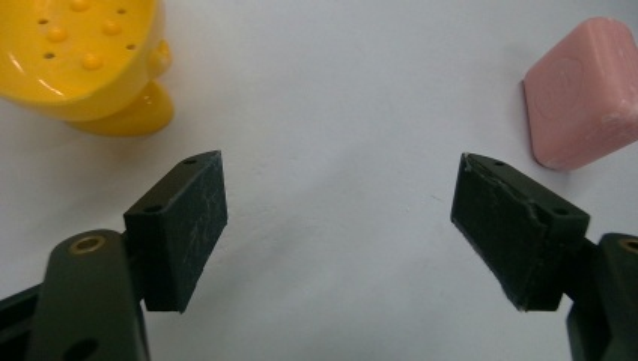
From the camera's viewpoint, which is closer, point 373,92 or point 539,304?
point 539,304

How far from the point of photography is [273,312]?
13.1 cm

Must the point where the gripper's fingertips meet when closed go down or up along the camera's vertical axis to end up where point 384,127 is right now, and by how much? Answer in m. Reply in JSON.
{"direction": "up", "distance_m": 0.026}

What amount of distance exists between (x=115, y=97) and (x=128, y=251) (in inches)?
2.88

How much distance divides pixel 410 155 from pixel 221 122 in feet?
0.33

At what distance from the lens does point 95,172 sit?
0.14 meters

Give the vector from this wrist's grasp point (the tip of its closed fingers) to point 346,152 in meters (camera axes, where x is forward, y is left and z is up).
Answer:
(0.065, -0.010, 0.010)

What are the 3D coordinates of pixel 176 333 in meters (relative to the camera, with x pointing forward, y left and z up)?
(0.122, 0.053, -0.057)

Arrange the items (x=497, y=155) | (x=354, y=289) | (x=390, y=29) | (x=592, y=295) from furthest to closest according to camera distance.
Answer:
(x=390, y=29) → (x=497, y=155) → (x=354, y=289) → (x=592, y=295)

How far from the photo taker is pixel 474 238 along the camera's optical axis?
0.312ft

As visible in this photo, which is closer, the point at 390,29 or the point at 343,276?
the point at 343,276

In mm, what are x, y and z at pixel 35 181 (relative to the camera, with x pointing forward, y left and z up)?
(135, 118, 0)

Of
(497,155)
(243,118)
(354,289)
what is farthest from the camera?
(497,155)

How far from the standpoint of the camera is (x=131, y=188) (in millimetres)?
142

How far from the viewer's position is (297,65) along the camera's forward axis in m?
0.19

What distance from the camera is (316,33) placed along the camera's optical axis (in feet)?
0.68

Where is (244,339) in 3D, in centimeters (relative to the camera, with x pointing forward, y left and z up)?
(12.5, 2.9, -6.1)

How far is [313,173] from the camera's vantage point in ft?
0.54

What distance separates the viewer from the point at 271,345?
126 millimetres

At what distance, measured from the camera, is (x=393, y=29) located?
0.23m

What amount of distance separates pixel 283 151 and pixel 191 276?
0.09m

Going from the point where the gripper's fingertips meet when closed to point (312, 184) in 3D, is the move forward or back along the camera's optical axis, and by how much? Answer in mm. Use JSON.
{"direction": "forward", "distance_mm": 53}

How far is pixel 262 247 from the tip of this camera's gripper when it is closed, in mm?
56

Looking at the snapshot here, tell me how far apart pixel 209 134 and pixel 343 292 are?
3.87 inches

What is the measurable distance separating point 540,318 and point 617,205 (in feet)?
0.33

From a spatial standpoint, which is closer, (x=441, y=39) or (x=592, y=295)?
(x=592, y=295)

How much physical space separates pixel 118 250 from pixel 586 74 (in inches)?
8.85
